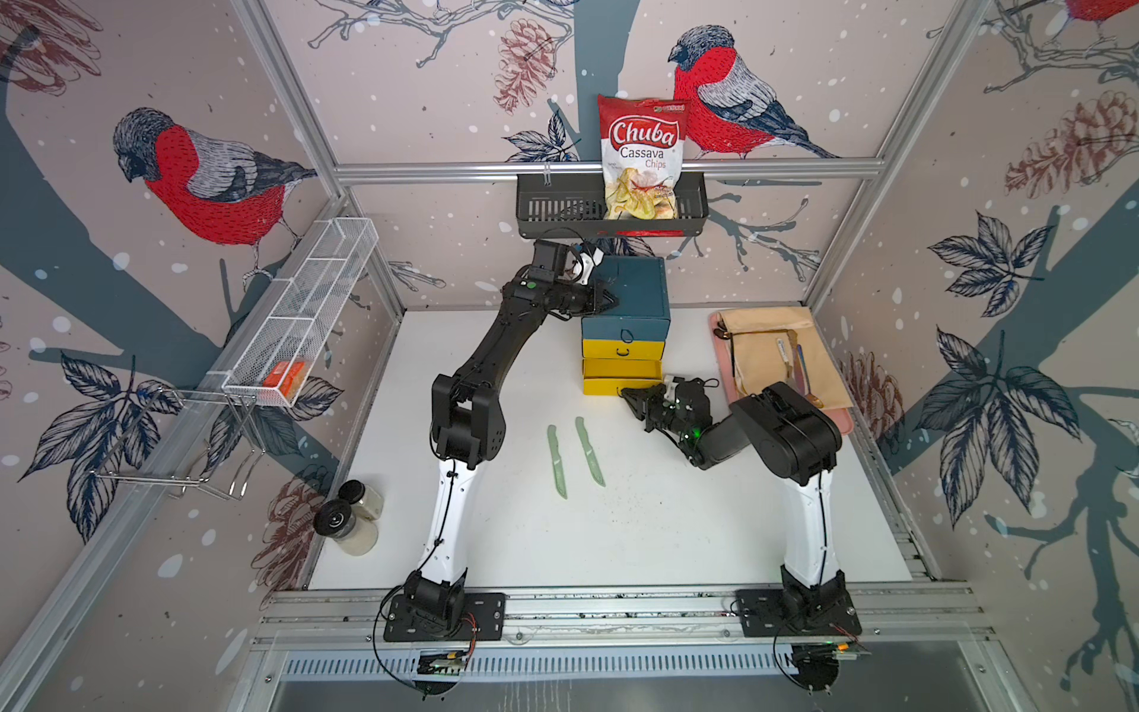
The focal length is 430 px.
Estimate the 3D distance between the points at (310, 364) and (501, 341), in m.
0.332
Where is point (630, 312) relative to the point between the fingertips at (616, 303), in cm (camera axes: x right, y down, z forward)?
2.7, 2.2, -2.0
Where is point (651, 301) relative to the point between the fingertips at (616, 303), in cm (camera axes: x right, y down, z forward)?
7.6, -0.4, 0.3
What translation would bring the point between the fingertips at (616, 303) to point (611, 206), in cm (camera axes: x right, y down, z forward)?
-1.4, -19.9, -3.4
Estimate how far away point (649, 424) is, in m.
0.947
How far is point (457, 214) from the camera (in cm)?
106.9
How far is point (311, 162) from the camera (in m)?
0.900
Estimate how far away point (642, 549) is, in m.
0.824
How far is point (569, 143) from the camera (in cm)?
94.2
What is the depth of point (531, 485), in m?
0.902
